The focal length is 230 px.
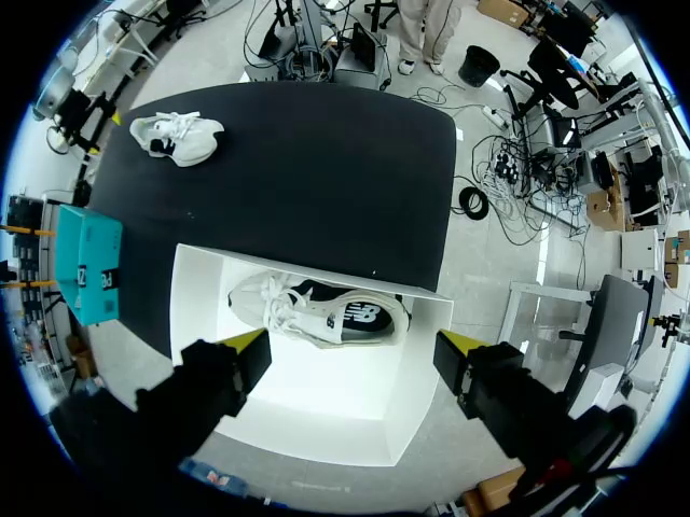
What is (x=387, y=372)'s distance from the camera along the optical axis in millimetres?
387

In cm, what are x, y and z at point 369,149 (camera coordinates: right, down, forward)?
(3.7, -19.9, 39.8)

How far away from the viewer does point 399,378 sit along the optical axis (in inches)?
14.70

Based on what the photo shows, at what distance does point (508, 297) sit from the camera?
117.9cm

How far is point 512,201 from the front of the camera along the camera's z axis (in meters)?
1.182

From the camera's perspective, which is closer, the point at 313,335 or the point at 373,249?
the point at 313,335

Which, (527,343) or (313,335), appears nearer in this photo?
(313,335)

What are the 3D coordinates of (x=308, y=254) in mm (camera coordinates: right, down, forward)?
(-71, 1, 393)

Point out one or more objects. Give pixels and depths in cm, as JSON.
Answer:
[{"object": "running shoe", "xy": [175, 136], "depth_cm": 31.5}, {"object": "shoebox", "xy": [314, 414], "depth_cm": 37.9}]

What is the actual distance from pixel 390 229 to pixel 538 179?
1.456 metres

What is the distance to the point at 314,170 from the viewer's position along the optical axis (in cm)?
39.7

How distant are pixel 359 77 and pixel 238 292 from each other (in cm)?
111.3

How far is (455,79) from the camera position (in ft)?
3.903

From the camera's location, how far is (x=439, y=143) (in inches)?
15.76

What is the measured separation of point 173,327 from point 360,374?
1.098ft

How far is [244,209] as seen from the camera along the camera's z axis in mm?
393

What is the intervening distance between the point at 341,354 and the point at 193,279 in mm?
286

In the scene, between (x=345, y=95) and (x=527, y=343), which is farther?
(x=527, y=343)
